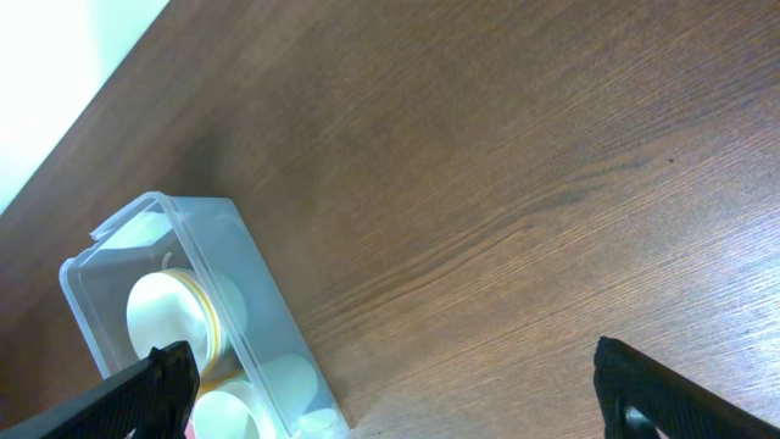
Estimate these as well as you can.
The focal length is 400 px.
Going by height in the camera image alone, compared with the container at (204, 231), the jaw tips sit lower.
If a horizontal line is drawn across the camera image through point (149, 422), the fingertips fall above it.
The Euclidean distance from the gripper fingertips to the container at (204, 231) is 33.4 cm.
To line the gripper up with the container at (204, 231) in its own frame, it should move 17.7 cm to the left and 9.7 cm down.
